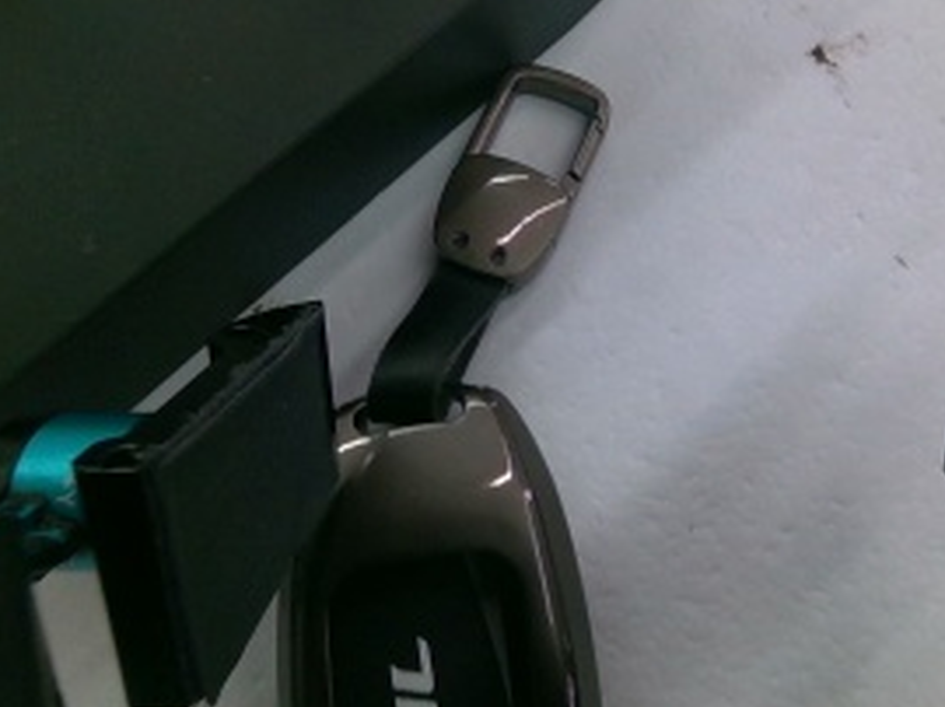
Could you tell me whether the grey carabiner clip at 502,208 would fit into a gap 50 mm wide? Yes.
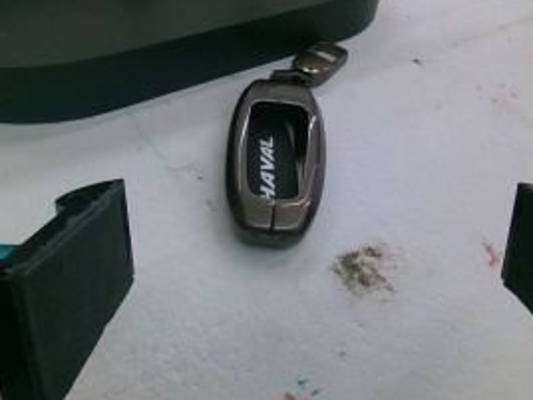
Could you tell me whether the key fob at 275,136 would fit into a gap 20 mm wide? No.
